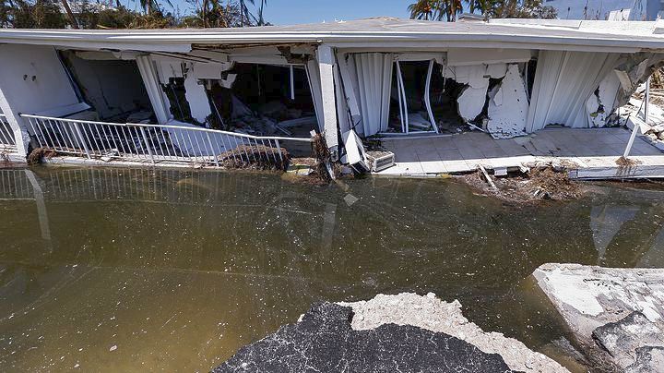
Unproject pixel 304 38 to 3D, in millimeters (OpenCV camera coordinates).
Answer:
(-482, -2623, 5770)

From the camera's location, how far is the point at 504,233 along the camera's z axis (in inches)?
189

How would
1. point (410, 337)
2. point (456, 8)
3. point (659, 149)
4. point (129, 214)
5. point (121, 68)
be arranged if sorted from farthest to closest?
point (456, 8)
point (121, 68)
point (659, 149)
point (129, 214)
point (410, 337)

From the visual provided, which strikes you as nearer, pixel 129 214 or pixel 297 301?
pixel 297 301

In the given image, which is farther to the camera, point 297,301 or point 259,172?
point 259,172

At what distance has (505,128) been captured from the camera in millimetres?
8086

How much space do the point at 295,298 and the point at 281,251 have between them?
97cm

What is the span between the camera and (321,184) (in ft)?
21.1

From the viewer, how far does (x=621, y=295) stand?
11.2ft

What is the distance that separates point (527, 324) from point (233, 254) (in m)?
3.60

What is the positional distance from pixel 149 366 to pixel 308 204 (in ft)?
11.0

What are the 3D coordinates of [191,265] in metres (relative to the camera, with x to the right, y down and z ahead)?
(-1.87, 1.05, 4.32)

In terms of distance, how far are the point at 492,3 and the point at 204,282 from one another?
2578 centimetres

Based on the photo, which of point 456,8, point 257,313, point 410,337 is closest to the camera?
point 410,337

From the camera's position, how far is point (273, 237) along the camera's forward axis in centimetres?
487

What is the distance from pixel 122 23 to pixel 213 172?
58.0 feet

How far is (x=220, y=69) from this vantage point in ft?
25.8

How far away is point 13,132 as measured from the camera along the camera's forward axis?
7707 millimetres

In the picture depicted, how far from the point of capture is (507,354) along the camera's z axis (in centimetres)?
286

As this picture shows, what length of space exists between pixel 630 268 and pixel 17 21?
2519 cm

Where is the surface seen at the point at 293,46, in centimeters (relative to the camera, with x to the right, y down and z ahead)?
(-79, -287, 668)

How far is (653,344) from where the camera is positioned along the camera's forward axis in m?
2.84

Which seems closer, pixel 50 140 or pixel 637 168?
pixel 637 168
